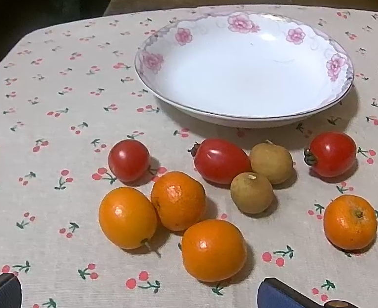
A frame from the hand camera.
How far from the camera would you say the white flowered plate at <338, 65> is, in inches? 11.9in
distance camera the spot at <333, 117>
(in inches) 11.5in
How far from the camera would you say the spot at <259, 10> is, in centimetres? 43.9cm
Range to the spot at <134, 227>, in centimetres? 20.1cm
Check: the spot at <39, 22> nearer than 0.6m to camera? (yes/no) no
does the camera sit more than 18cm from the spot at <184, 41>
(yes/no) yes
